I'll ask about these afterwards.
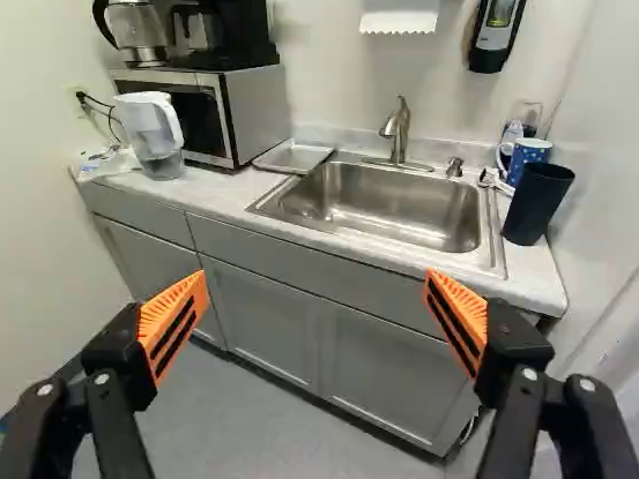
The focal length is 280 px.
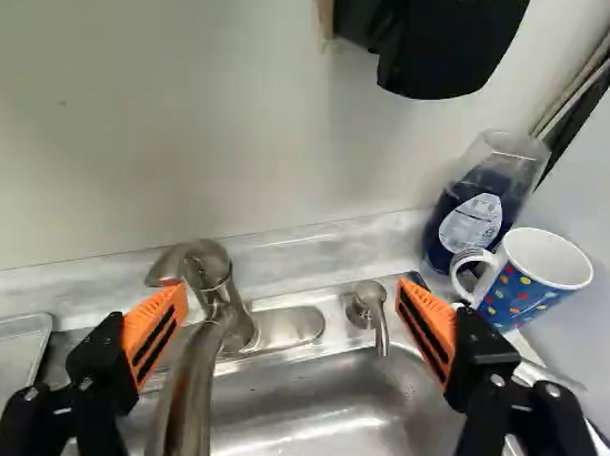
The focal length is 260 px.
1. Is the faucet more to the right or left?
left
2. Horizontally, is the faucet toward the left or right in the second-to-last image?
right
